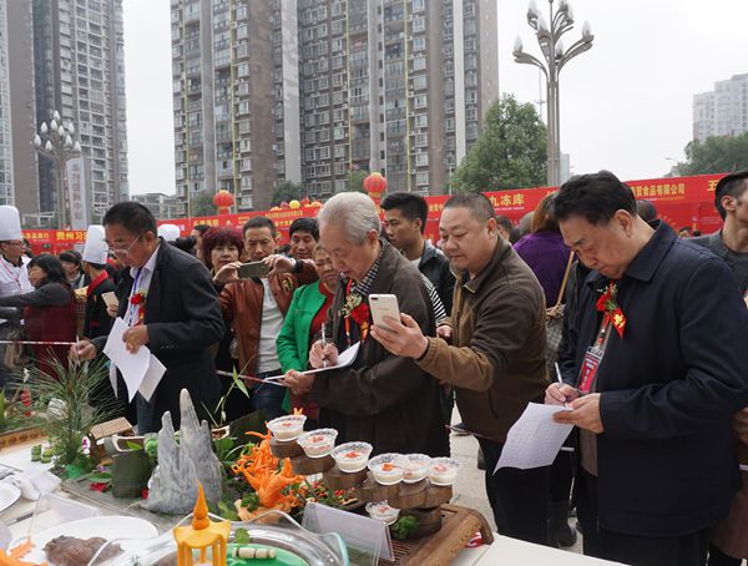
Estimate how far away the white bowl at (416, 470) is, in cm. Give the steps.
Endpoints: (397, 462), (430, 462)
Real span: about 6.3 cm
Apparent span = 430 - 397 = 33 px
Focal length: about 570 px
Depth = focal length * real span / apparent span = 570 * 6.3 / 33 = 108.8 cm
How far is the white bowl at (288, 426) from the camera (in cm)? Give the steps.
Endpoints: (266, 426), (306, 419)
Real span: about 9.1 cm
Apparent span = sqrt((306 - 266)^2 + (426 - 419)^2) = 41 px
Depth = focal length * real span / apparent span = 570 * 9.1 / 41 = 126.5 cm
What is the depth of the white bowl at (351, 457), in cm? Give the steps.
Endpoints: (331, 454), (371, 454)
Real span: about 8.2 cm
Apparent span = 371 - 331 = 40 px
Depth = focal length * real span / apparent span = 570 * 8.2 / 40 = 116.8 cm
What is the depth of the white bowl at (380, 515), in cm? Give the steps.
Endpoints: (366, 504), (397, 519)
Real span: about 7.0 cm
Apparent span = sqrt((397 - 366)^2 + (519 - 504)^2) = 34 px
Depth = focal length * real span / apparent span = 570 * 7.0 / 34 = 117.4 cm
